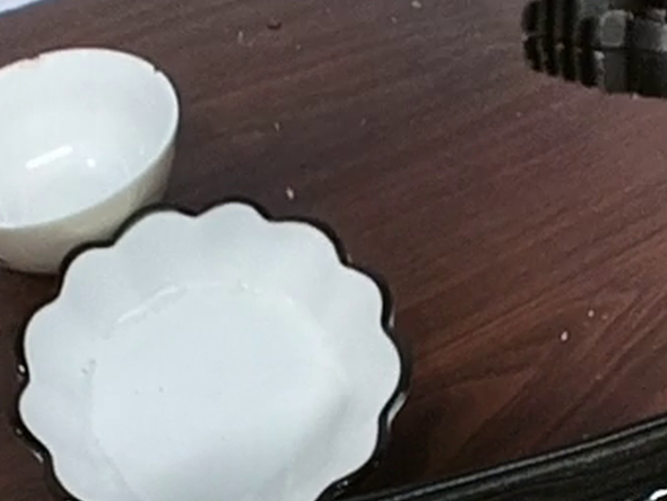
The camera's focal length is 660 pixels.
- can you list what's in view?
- there's a plain white bowl, a scalloped white dish with a dark outside, a ridged dark object in the top right corner, and a black edge along the bottom right.
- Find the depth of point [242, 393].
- ~249 mm
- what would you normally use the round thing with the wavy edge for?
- it's normally used for holding or serving food.
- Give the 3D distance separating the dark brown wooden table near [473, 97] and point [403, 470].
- ~245 mm
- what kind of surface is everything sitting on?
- it's a dark reddish-brown surface with a wood grain look.
